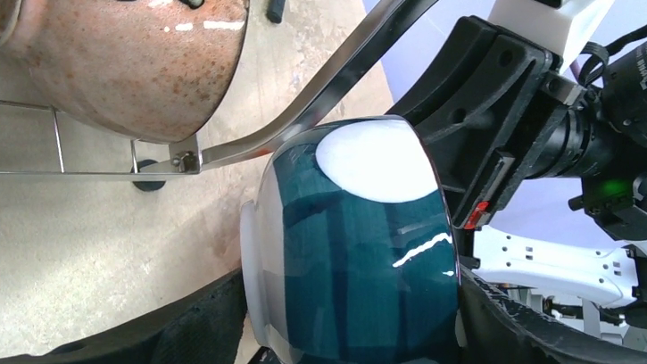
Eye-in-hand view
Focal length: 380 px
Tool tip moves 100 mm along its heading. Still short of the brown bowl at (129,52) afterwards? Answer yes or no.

no

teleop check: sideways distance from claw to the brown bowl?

85 mm left or so.

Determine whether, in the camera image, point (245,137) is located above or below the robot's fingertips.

Point (245,137) appears above the robot's fingertips in the camera image.

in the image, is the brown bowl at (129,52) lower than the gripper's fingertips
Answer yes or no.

No.

